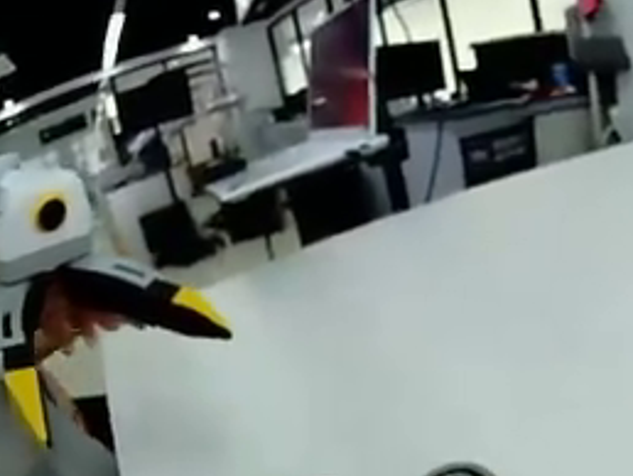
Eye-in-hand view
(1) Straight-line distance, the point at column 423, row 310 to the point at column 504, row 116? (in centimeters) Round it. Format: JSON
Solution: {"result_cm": 185}
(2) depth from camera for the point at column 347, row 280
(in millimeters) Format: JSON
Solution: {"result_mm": 555}
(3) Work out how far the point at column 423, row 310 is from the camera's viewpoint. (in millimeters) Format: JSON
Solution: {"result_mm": 443}
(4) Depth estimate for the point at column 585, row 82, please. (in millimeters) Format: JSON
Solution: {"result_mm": 2273}
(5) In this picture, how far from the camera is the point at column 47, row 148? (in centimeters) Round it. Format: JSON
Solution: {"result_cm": 484}
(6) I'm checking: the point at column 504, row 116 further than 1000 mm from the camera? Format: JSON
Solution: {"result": true}
